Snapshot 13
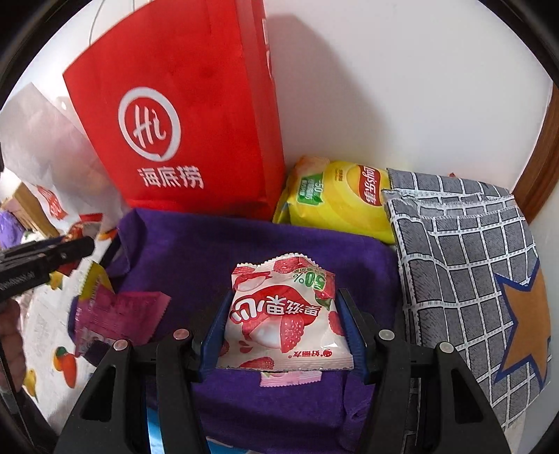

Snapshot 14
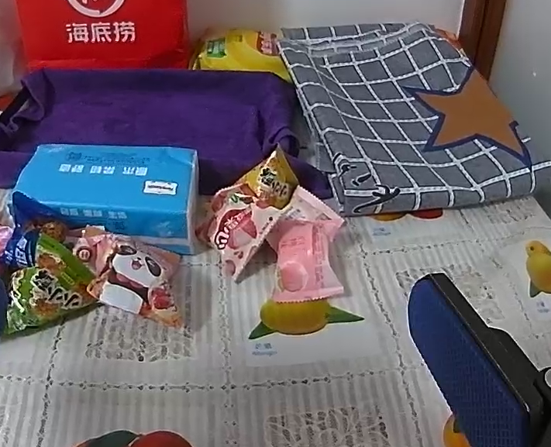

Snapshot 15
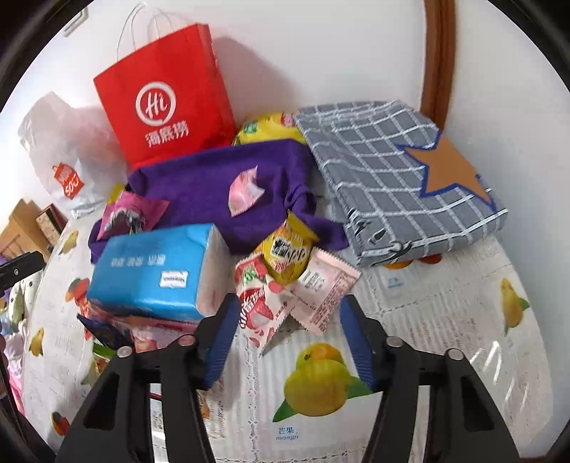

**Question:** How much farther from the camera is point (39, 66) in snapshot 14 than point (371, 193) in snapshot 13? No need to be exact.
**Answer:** 0.33 m

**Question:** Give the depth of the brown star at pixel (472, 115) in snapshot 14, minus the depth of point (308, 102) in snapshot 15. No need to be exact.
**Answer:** 0.13 m

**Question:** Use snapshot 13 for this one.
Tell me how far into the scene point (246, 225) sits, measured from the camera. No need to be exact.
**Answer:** 0.23 m

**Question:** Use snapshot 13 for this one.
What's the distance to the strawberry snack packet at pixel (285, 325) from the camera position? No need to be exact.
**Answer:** 0.09 m

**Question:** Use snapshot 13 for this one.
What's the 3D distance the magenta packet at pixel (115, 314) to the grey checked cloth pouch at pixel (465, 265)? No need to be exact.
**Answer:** 0.36 m

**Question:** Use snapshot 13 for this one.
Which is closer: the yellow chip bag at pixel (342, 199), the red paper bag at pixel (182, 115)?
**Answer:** the red paper bag

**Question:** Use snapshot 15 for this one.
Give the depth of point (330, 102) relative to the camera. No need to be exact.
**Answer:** 0.40 m

